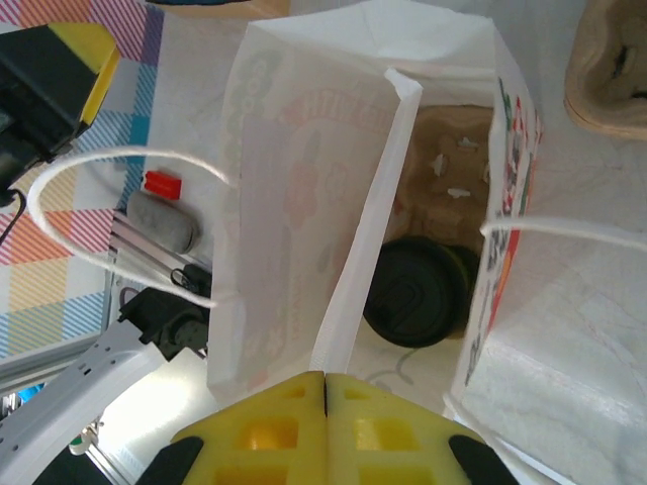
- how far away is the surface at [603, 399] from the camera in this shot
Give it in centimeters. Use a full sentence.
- Along the camera's viewing axis, the surface at [603, 399] is 35.2 cm out.
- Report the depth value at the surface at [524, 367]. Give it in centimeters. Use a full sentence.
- In this image, the depth of the surface at [524, 367] is roughly 38.5 cm.
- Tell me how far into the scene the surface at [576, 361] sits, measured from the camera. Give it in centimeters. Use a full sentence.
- The surface at [576, 361] has a depth from the camera of 36.0 cm.
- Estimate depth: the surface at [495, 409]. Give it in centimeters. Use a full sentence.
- Judging by eye, the surface at [495, 409] is 40.4 cm from the camera.
